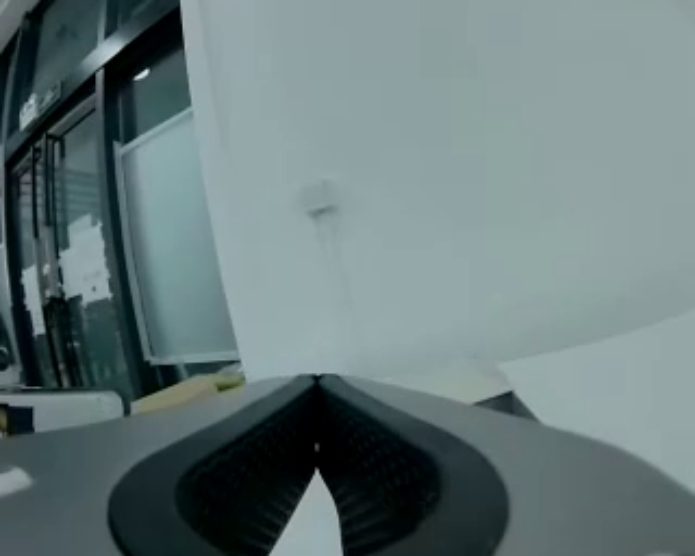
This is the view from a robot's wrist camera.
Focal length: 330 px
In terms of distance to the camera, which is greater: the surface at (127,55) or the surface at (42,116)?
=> The surface at (42,116)
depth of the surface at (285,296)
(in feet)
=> 3.1 ft
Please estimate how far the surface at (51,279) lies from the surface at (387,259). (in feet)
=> 7.4 ft
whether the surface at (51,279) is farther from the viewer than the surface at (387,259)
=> Yes
